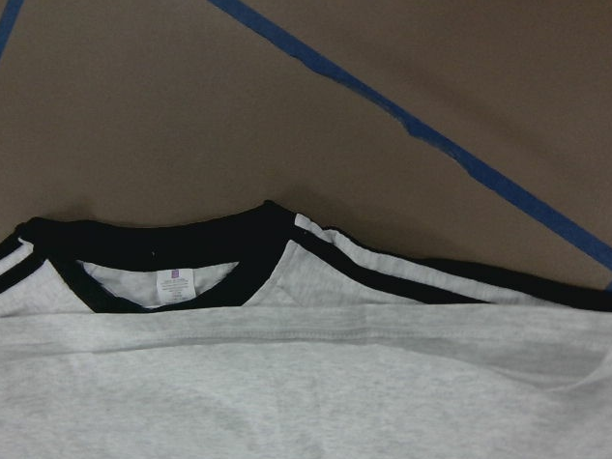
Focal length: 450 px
Say the depth of the spot at (406, 388). Measure in metres. Number only. Answer: 0.264
Depth reading at the spot at (579, 314) (metres)? Number only. Answer: 0.238
Find the depth of the spot at (243, 263). Measure in metres. Number only. Answer: 0.274
i need the depth for the spot at (385, 244)
Measure in metres. Number only. Answer: 0.265
Based on this photo, what's the distance between the spot at (385, 244) and the spot at (82, 219) (metres)? Number only. Answer: 0.200
Determine whether the spot at (82, 219) is positioned at a distance of less than 0.6 m from the camera. Answer: yes
Depth to the spot at (131, 404), please. Measure in metres. Number only. Answer: 0.308
Please report the distance between the lens and the spot at (228, 426). Measure in metres. Number only. Answer: 0.295
